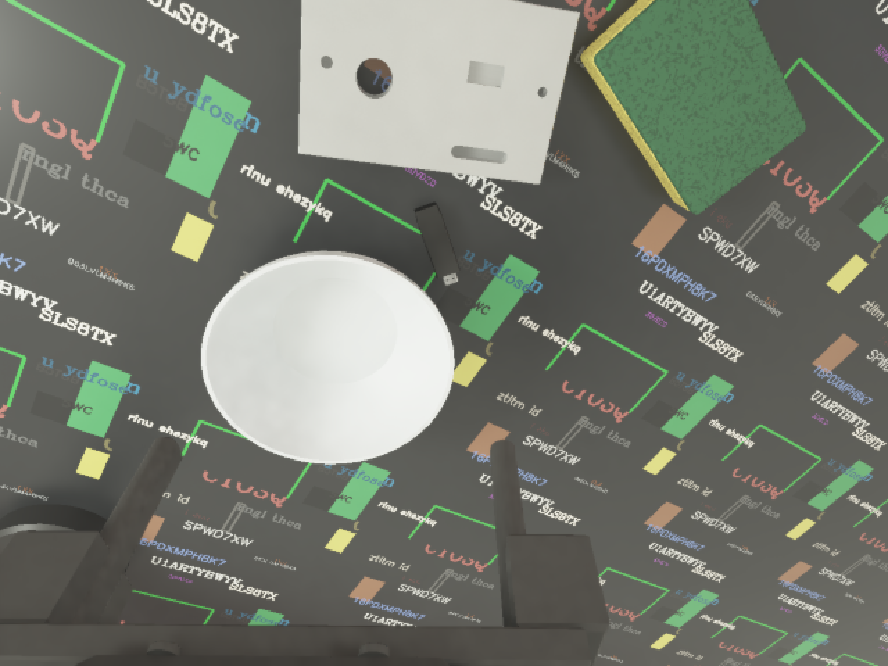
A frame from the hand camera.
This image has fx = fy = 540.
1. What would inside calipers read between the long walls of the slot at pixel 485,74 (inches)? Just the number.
0.4
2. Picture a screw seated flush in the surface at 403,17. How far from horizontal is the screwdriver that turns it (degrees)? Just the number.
90
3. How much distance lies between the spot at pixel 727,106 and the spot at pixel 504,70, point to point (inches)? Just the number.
4.4
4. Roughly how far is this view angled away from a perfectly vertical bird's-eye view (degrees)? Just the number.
30
